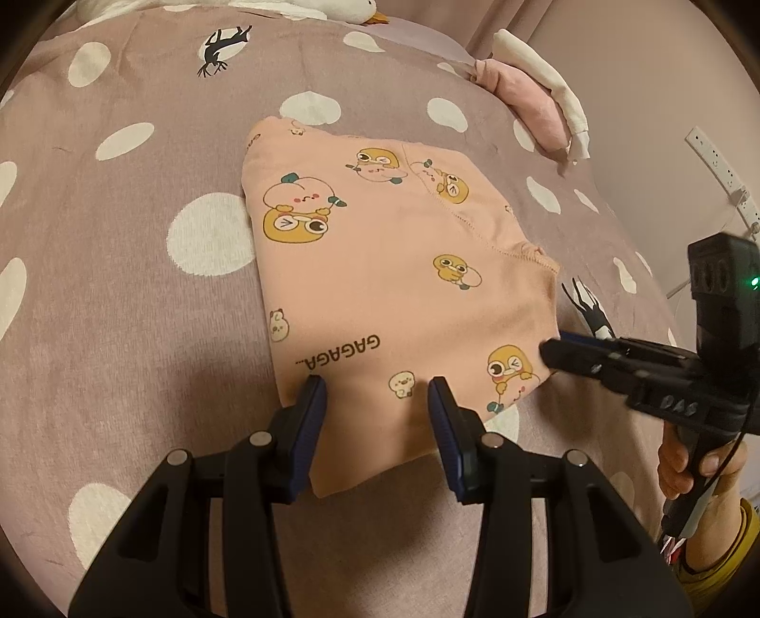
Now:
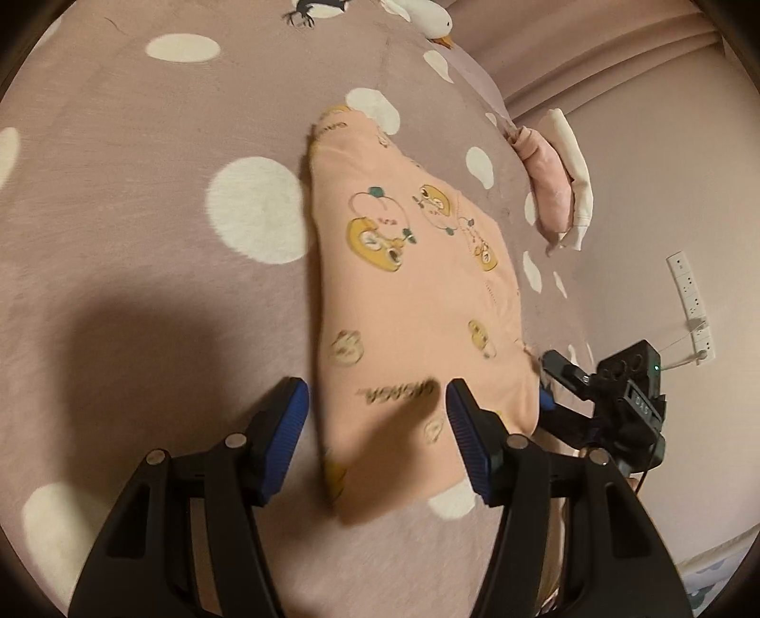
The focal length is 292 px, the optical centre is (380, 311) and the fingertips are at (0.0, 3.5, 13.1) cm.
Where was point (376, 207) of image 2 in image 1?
[291, 191]
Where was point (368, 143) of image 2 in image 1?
[279, 140]
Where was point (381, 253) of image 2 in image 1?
[299, 229]
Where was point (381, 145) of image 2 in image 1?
[295, 135]
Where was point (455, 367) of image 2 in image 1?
[418, 312]
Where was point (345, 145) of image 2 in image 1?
[258, 153]
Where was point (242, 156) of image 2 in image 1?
[190, 201]
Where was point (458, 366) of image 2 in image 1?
[422, 309]
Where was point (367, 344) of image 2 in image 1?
[293, 318]
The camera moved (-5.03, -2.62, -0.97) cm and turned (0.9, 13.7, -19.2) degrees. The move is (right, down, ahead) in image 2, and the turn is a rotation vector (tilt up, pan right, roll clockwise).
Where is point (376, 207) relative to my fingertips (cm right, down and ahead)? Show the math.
Match in image 1: (291, 191)
Lens distortion: small
With the camera's turn undone = (291, 191) rotated by (-0.9, -13.7, 19.2) degrees = (260, 149)
Parallax in x = 260 - 376 = -116 px
Pixels from centre = 260 - 380 = -120 px
Depth = (focal length × move right - pixels from centre × move ahead) / parallax = (292 × (-5.03) - (-120) × (-0.97)) / (-116) = (-1468.76 - 116.4) / (-116) = -1585.16 / (-116) = 13.7 cm
Right of the camera ≈ -0.2 cm
Down from the camera ≈ -5.1 cm
Offset = (right, down, depth) - fingertips = (-0.2, -5.1, 13.7) - (0.0, 3.5, 13.1) = (-0.2, -8.6, 0.6) cm
Between the fingers? no
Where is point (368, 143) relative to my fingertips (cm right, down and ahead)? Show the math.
Match in image 1: (279, 140)
Lens distortion: significant, but it mostly cancels in the depth
With the camera's turn undone = (279, 140) rotated by (-0.9, -13.7, 19.2) degrees = (266, 93)
Parallax in x = 266 - 368 = -102 px
Pixels from centre = 266 - 380 = -114 px
Depth = (focal length × move right - pixels from centre × move ahead) / parallax = (292 × (-5.03) - (-114) × (-0.97)) / (-102) = (-1468.76 - 110.58) / (-102) = -1579.34 / (-102) = 15.5 cm
Right of the camera ≈ -0.7 cm
Down from the camera ≈ -10.2 cm
Offset = (right, down, depth) - fingertips = (-0.7, -10.2, 15.5) - (0.0, 3.5, 13.1) = (-0.7, -13.7, 2.4) cm
Between the fingers? no
